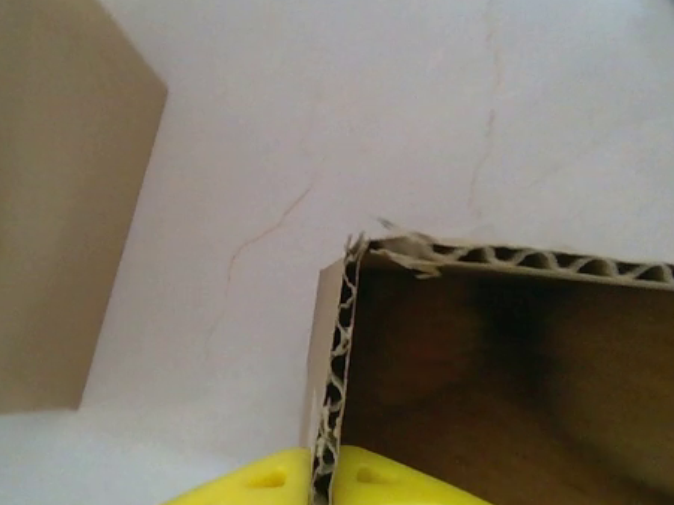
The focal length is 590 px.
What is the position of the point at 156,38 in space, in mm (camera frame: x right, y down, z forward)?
(-134, -159, 430)

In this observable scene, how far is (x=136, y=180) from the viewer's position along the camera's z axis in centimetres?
39.5

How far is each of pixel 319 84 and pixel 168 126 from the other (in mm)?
110

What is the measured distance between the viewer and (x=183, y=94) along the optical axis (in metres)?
0.41

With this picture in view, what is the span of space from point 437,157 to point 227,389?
19.7 centimetres

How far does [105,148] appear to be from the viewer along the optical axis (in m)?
0.35

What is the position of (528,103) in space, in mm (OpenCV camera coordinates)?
(121, -95, 380)

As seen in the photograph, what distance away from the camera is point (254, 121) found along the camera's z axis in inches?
15.86

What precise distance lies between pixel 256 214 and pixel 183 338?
0.09m

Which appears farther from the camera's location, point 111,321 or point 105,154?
point 111,321

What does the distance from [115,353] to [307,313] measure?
130 mm

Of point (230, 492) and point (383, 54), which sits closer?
point (230, 492)

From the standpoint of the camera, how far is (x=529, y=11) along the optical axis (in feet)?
1.29

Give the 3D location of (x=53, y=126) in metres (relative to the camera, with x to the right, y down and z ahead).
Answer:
(-0.147, -0.066, 0.298)

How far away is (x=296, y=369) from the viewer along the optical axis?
36.0 centimetres

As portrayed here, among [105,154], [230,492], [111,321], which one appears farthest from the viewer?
[111,321]

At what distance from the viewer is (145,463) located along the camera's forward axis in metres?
0.36

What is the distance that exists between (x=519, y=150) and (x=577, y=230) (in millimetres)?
61

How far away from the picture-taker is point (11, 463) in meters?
0.37

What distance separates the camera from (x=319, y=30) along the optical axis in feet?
1.35

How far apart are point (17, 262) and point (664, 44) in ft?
1.31

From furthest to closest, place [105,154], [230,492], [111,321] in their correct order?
[111,321], [105,154], [230,492]
